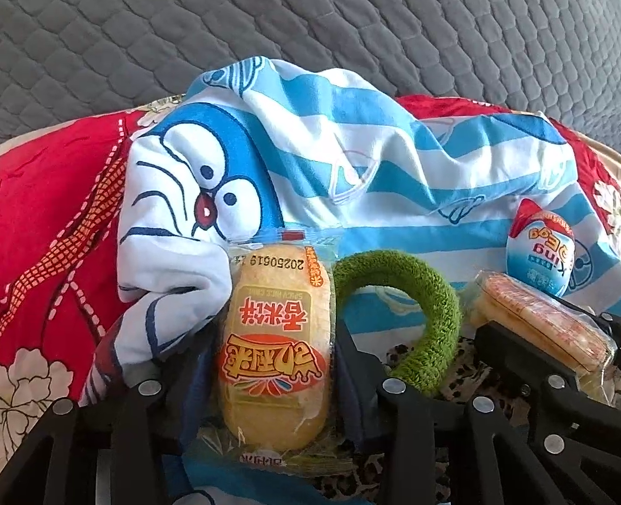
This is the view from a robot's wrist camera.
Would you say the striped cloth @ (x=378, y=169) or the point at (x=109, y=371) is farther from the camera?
striped cloth @ (x=378, y=169)
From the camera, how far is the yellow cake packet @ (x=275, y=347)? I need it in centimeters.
9.5
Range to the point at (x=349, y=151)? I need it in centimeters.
15.1
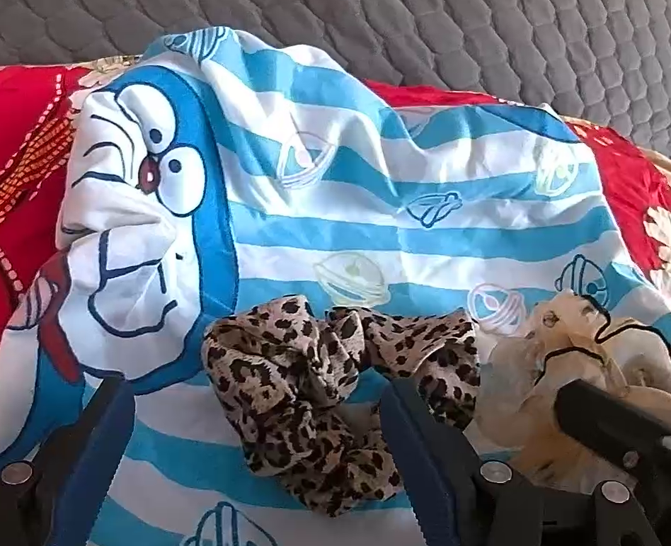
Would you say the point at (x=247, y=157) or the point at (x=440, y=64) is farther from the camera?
point at (x=440, y=64)
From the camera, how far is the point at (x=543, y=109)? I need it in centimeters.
21.9
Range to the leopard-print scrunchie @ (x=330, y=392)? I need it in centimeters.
14.0
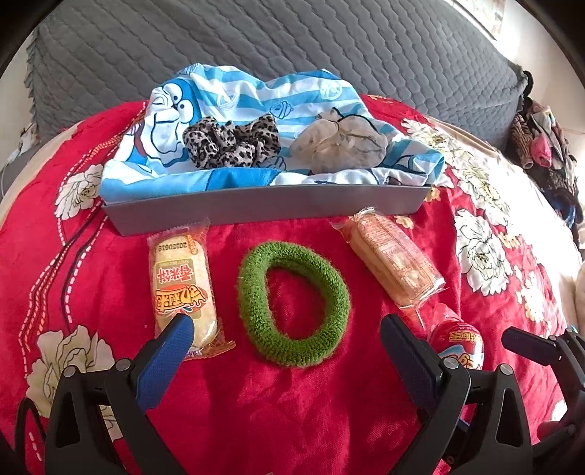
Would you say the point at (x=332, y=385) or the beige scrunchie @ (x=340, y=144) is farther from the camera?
beige scrunchie @ (x=340, y=144)
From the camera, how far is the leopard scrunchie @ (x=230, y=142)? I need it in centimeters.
20.4
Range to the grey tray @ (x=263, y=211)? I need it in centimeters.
17.6
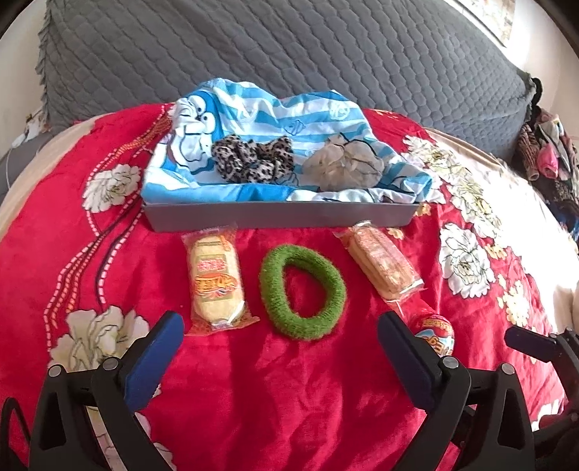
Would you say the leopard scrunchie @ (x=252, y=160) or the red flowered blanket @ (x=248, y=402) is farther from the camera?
leopard scrunchie
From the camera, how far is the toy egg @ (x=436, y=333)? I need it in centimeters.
13.8
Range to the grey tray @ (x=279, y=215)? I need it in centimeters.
22.5
